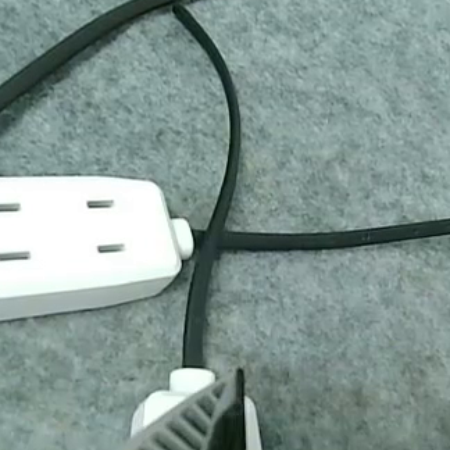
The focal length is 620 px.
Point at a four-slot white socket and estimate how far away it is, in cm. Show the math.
Pixel: (61, 247)
Edge pixels: (66, 176), (80, 310)
Span in pixels = √((80 - 66)² + (310 - 176)²) = 135 px
True span ≈ 3.3 cm
Distance from the camera = focal length · true span / span in pixels = 620 · 3.3 / 135 = 15.2 cm
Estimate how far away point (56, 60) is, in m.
0.180
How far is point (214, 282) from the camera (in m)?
0.182
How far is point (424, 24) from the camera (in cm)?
26.5
